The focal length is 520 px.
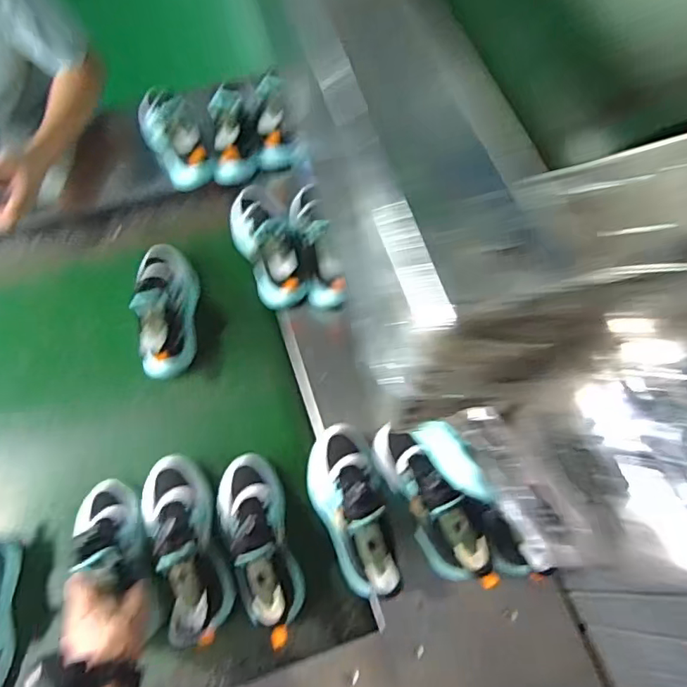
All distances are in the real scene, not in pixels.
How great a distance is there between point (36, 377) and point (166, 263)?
0.899ft

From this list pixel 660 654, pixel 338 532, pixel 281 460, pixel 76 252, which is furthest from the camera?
pixel 76 252

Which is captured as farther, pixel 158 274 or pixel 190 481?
pixel 158 274

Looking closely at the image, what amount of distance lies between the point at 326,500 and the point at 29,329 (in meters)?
0.575

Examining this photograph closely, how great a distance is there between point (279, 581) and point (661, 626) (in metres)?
0.406

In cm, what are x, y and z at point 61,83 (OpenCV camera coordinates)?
(-46.8, -43.1, 86.4)

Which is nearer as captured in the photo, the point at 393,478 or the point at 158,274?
the point at 393,478

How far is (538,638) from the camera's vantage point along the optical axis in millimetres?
668

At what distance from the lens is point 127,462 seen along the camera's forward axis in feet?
2.552

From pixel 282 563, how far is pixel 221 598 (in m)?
0.091

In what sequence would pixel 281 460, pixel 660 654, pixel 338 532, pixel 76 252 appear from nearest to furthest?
pixel 660 654, pixel 338 532, pixel 281 460, pixel 76 252

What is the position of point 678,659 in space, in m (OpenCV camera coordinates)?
(0.320, 0.301, 0.496)

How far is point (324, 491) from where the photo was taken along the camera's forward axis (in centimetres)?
68.8

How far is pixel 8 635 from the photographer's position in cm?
65.7

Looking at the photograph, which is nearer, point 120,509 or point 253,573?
point 253,573

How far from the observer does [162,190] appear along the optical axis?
3.307 feet

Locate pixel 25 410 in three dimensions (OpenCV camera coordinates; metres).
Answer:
(-0.497, 0.104, 0.814)

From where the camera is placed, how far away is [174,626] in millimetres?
603

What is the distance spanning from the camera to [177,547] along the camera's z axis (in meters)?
0.613

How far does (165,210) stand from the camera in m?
1.010

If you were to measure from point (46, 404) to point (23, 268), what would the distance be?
0.259 m

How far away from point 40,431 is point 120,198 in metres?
0.432

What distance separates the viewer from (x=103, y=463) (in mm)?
779
